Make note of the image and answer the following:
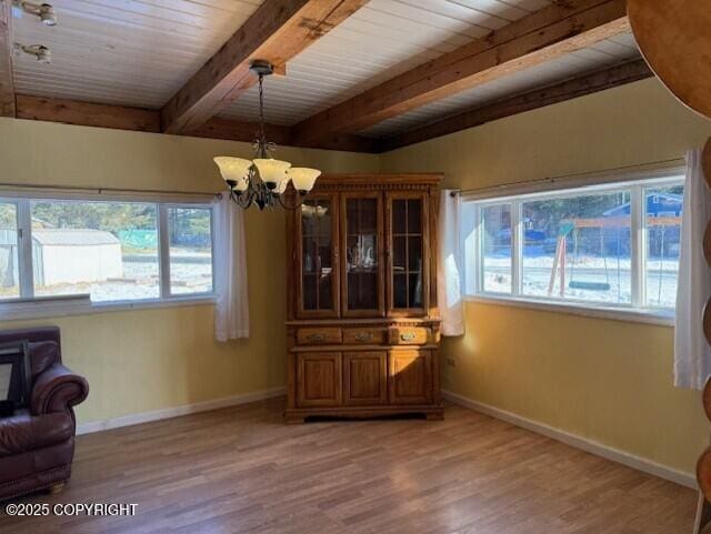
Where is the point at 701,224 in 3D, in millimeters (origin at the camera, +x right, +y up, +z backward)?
(1837, 224, -2564)

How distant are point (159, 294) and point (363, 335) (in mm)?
1791

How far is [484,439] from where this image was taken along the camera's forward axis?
3574 mm

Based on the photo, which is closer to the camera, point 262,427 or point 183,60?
point 183,60

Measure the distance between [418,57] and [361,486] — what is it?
8.57ft

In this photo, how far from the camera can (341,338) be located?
4008 mm

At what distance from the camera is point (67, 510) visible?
2.68m

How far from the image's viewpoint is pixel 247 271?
14.6ft

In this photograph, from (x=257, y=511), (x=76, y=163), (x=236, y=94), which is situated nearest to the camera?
(x=257, y=511)

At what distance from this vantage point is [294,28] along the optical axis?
2145 millimetres

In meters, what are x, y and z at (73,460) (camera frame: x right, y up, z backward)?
(-1.93, -1.32, -3.30)

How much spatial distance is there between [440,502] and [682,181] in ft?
7.64

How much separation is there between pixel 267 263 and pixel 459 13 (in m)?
2.87

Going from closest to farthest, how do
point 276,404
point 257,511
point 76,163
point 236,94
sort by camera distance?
point 257,511
point 236,94
point 76,163
point 276,404

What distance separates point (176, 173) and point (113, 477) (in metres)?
2.39

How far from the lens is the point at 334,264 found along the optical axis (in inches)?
159

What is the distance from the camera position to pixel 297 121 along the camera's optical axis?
4.47 metres

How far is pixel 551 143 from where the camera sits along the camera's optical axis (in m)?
3.48

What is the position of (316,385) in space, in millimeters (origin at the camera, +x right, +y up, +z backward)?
(-325, -978, -3977)

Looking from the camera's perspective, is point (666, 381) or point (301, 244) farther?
point (301, 244)

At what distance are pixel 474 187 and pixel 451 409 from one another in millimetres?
1949

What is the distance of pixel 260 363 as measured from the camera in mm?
4609

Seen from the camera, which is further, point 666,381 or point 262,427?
point 262,427
